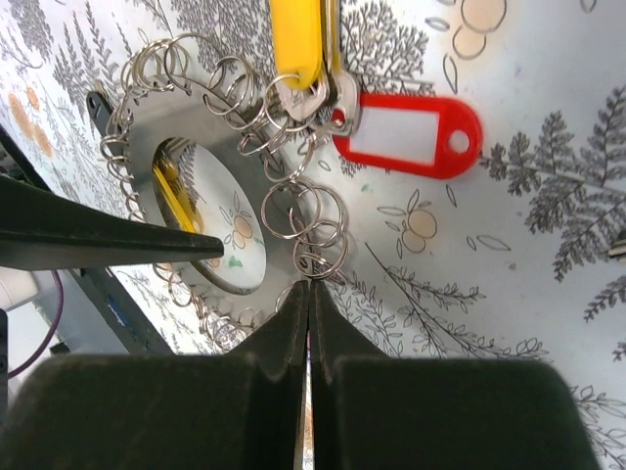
To push the red tag @ column 446, row 117 toward the yellow key @ column 296, row 19, should I put my hand on the right or left side of the red tag @ column 446, row 117, as seen from the camera? right
Which side of the red tag @ column 446, row 117 would I tap, left or right as seen in the image, to move it farther from the yellow key @ column 296, row 19? left
Measuring distance in pixels from the image's bottom edge, which of the yellow key @ column 296, row 19 or the silver key @ column 300, row 103 is closer? the silver key
